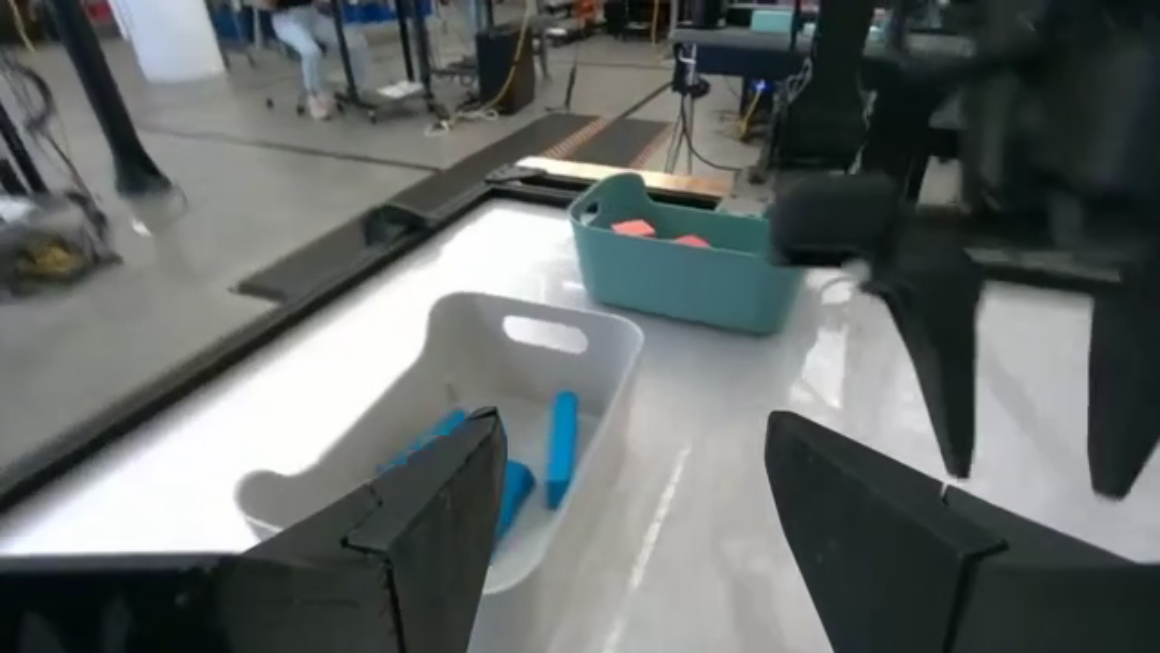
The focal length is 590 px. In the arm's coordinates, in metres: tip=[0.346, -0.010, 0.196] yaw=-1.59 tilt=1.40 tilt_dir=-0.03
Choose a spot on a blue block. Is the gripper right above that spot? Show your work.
Blue block: at (562, 438)
Going straight down, the gripper lands: below the image
Error right in the image ≈ -0.018 m
Error up in the image ≈ 0.194 m
Image right, in the arm's axes = (cos(yaw), sin(yaw)) = (cos(-1.59), sin(-1.59)) = (-0.019, -1.000)
Image up, in the arm's axes = (-sin(yaw), cos(yaw)) = (1.000, -0.019)
Move = error right × image right + error up × image up = -0.018 × (-0.019, -1.000) + 0.194 × (1.000, -0.019) = (0.194, 0.014) m
Target = tip + move = (0.346, -0.010) + (0.194, 0.014) = (0.540, 0.004) m
Length of the move = √(0.194² + 0.014²) = 0.195 m
Lined up (within 0.02 m)? 0.195 ≥ 0.02, so no
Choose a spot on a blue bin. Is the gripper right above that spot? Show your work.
Blue bin: at (718, 287)
Going straight down, the gripper lands: below the image
Error right in the image ≈ 0.101 m
Error up in the image ≈ 0.342 m
Image right, in the arm's axes = (cos(yaw), sin(yaw)) = (cos(-1.59), sin(-1.59)) = (-0.019, -1.000)
Image up, in the arm's axes = (-sin(yaw), cos(yaw)) = (1.000, -0.019)
Move = error right × image right + error up × image up = 0.101 × (-0.019, -1.000) + 0.342 × (1.000, -0.019) = (0.340, -0.107) m
Target = tip + move = (0.346, -0.010) + (0.340, -0.107) = (0.686, -0.117) m
Length of the move = √(0.340² + (-0.107)²) = 0.356 m
Lined up (within 0.02 m)? 0.356 ≥ 0.02, so no
